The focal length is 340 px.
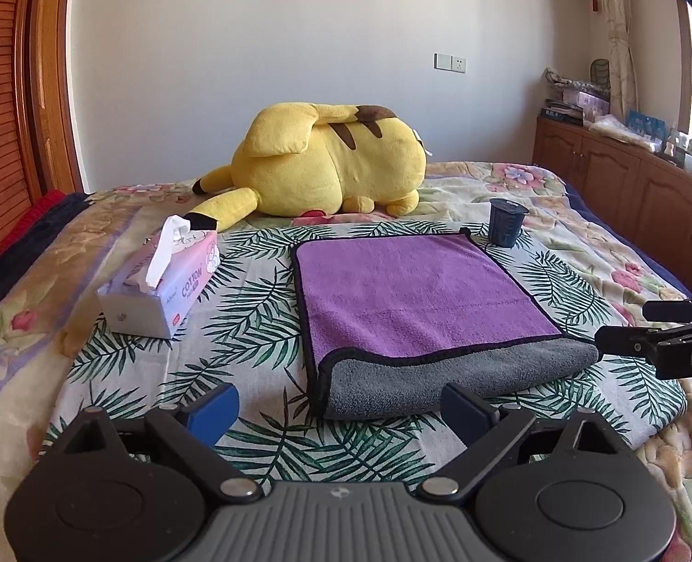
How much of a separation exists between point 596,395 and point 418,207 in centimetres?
53.6

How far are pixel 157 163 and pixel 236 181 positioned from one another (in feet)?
3.934

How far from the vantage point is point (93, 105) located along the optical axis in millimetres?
1190

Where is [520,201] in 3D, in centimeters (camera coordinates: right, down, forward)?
(44.5, -21.0, 78.1)

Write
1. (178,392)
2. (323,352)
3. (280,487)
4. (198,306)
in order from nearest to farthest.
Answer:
(280,487) → (178,392) → (323,352) → (198,306)

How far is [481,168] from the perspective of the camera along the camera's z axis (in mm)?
948

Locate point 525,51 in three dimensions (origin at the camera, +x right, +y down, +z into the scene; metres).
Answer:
(0.967, -1.272, 1.355)

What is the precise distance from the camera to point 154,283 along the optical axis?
0.284 m

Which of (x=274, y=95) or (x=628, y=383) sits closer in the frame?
(x=628, y=383)

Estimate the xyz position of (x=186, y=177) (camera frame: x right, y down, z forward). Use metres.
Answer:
(-0.788, -0.529, 1.519)

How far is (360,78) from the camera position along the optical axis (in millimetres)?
1408

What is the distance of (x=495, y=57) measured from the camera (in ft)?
4.529

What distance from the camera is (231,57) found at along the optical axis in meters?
1.253

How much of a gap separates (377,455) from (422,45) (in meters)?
1.729

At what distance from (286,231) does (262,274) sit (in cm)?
13.5

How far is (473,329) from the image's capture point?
33.2cm

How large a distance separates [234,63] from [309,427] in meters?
1.591

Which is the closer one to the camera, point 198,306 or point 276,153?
point 198,306

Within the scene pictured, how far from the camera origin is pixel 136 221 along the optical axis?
1.929ft

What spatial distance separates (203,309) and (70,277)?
27.7 cm

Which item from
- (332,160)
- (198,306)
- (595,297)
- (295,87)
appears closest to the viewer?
(198,306)

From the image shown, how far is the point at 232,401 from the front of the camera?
0.425 feet
